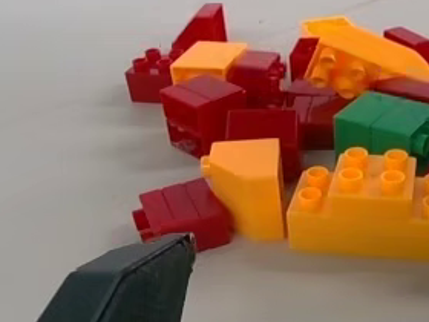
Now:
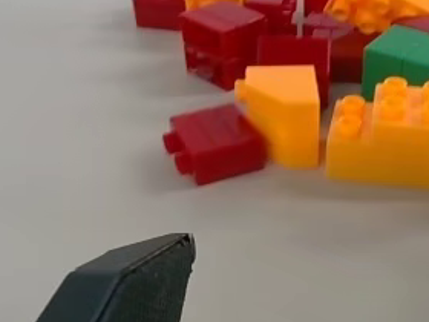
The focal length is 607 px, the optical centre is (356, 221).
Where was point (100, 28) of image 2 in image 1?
[95, 105]
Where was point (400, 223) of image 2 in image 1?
[364, 295]
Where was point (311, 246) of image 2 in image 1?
out of view
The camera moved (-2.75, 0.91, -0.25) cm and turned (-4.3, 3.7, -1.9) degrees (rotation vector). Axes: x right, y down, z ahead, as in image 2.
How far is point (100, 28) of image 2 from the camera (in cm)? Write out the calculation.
In image 1: (95, 105)
Lens distortion: small
Without the rotation = (95, 105) rotated by (4.3, -3.7, 1.9) degrees = (47, 43)
Shift in x = 47 - 100 = -53 px
Pixels from centre = 47 - 356 = -309 px
Depth = (focal length * move right - pixels from centre * move ahead) / shift = (607 * (-2.75) - (-309) * (-0.25)) / (-53) = (-1669.25 - 77.25) / (-53) = -1746.5 / (-53) = 33.0 cm
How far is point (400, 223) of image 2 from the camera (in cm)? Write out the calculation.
In image 1: (364, 295)
Lens distortion: small
Without the rotation = (364, 295) rotated by (4.3, -3.7, 1.9) degrees = (323, 249)
Shift in x = 323 - 400 = -77 px
Pixels from centre = 323 - 356 = -33 px
Depth = (focal length * move right - pixels from centre * move ahead) / shift = (607 * (-2.75) - (-33) * (-0.25)) / (-77) = (-1669.25 - 8.25) / (-77) = -1677.5 / (-77) = 21.8 cm
